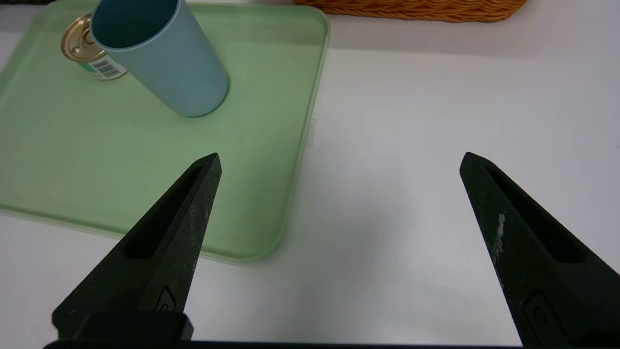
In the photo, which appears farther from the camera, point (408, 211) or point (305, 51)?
point (305, 51)

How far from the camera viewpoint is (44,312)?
0.892ft

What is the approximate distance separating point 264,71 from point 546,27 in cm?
27.5

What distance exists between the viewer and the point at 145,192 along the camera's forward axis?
0.297m

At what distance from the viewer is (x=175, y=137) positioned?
0.313 metres

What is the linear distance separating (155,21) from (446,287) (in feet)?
1.055

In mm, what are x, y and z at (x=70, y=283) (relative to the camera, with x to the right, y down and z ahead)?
(-216, 95, 278)

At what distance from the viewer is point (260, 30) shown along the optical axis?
344 mm

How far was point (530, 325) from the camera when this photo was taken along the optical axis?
7.7 cm

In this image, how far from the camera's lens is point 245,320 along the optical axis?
24.5 centimetres

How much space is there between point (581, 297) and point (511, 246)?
2.3 cm

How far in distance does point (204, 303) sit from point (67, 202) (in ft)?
0.589

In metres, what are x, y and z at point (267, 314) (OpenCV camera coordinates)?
(-0.035, 0.108, 0.244)

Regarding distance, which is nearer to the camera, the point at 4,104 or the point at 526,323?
the point at 526,323

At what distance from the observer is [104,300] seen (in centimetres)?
6.2

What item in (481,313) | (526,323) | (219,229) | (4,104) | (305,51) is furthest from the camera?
(4,104)

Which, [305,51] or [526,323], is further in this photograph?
[305,51]

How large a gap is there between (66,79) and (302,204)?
0.326 m

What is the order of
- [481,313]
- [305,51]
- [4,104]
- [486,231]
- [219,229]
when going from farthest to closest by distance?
1. [4,104]
2. [305,51]
3. [219,229]
4. [481,313]
5. [486,231]

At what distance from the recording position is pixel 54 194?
31.1 centimetres

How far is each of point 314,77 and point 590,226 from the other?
25.8 centimetres

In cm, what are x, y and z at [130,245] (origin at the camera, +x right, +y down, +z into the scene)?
(-4.5, 1.7, 7.7)

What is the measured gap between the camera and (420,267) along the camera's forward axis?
0.785 feet
